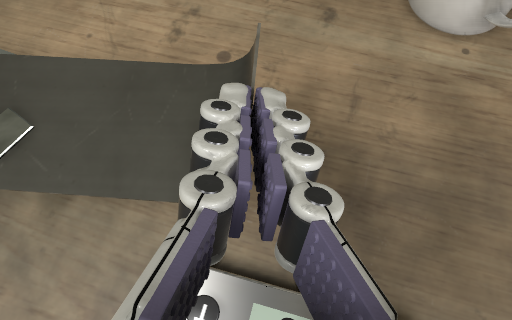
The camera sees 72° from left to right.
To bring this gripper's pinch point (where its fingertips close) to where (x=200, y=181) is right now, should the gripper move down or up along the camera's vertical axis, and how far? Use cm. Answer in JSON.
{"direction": "down", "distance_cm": 2.0}

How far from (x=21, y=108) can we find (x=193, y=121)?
9.8 centimetres

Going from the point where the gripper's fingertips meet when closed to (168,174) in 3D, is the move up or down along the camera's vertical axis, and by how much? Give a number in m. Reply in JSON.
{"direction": "down", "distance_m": 0.022}

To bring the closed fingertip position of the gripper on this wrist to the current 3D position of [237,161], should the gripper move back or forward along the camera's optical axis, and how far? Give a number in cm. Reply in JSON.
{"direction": "back", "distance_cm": 4.1}

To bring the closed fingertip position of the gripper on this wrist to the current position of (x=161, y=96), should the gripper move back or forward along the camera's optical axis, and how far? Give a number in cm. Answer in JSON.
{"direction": "forward", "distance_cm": 5.1}

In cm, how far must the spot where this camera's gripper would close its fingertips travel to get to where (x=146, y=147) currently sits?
6.8

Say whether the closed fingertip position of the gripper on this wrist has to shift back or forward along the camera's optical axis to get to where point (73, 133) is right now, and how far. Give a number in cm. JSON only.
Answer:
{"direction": "forward", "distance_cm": 4.3}

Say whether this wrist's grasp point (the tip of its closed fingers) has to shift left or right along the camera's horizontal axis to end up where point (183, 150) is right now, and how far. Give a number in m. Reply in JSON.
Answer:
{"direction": "left", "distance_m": 0.036}

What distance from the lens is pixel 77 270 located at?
221 mm

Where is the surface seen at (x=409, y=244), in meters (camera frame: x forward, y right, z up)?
(0.224, 0.097, -0.053)

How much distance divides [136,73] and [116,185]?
69 mm

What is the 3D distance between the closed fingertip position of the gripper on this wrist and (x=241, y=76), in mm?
54

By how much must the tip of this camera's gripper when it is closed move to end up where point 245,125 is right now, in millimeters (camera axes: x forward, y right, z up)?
(-24, -2, -2)

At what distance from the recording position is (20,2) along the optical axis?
31.8 cm

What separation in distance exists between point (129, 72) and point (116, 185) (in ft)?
0.23

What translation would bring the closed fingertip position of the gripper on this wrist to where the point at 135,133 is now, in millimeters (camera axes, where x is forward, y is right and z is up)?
(42, -63, 0)

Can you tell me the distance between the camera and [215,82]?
20.1 cm

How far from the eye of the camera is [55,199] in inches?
9.48

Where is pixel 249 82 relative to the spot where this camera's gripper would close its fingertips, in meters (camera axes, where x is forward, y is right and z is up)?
(0.029, -0.001, 0.025)

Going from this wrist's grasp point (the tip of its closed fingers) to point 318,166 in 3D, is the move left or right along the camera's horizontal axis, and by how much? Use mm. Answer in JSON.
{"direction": "right", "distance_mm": 22}
